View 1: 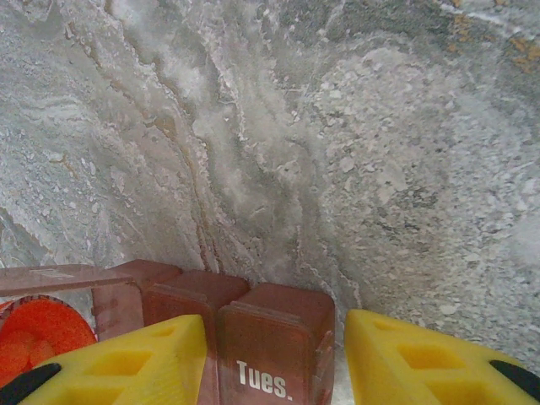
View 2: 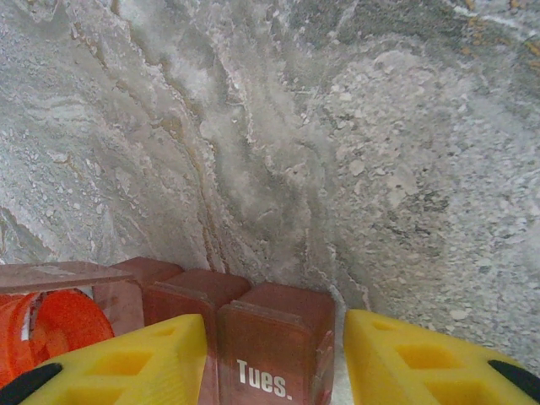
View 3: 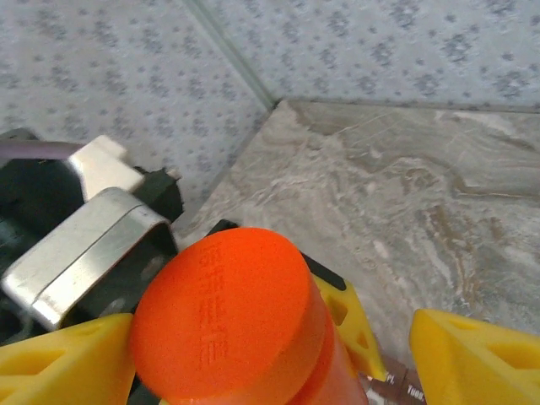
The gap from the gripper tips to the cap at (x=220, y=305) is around 2.2 cm.
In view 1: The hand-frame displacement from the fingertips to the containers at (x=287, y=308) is 0.3 cm to the right, 0.9 cm up and 0.2 cm back.
